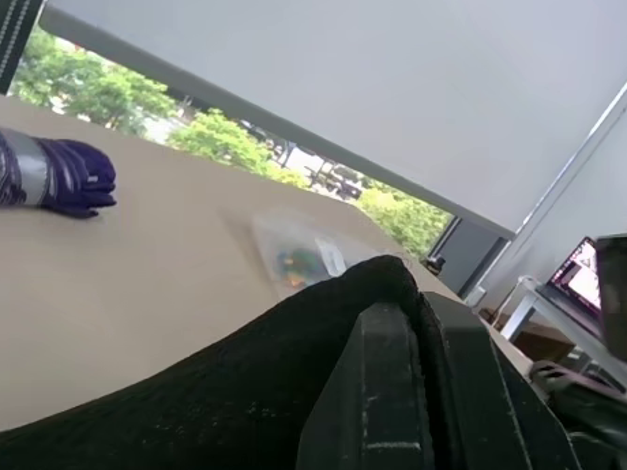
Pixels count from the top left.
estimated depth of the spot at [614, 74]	129.7 cm
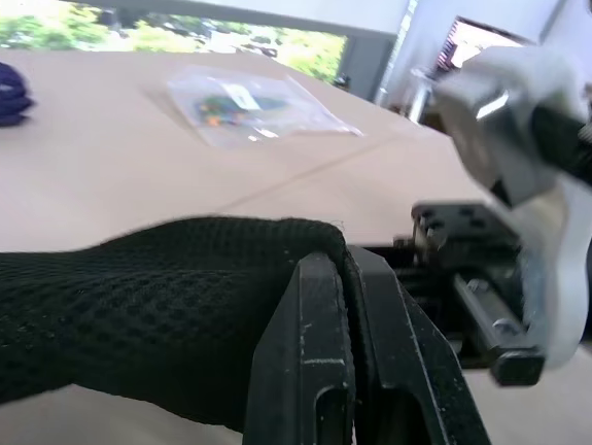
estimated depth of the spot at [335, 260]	9.5 cm
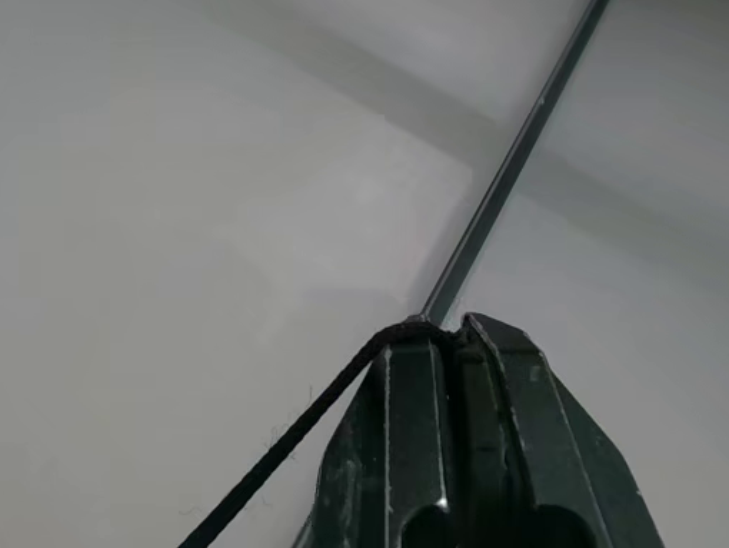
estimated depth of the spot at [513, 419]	6.7 cm
